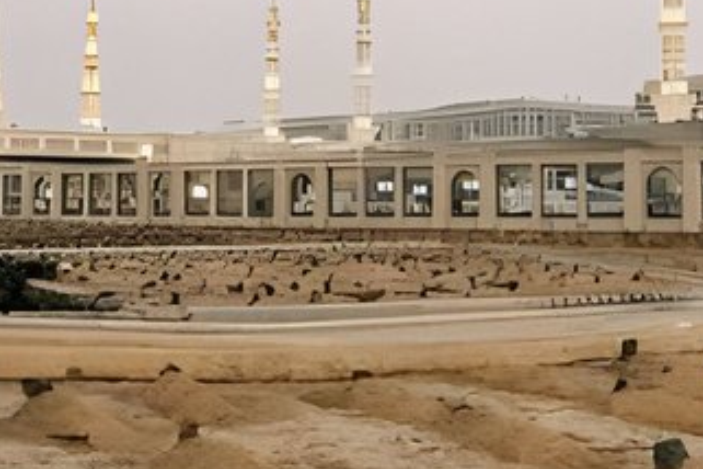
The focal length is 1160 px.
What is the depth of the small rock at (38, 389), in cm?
1332.8
